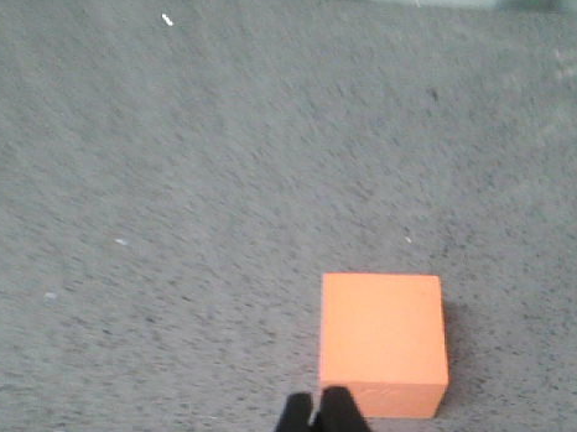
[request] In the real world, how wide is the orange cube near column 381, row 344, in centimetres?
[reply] Approx. 6.2 centimetres
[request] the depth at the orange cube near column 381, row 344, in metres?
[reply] Approx. 0.301 metres
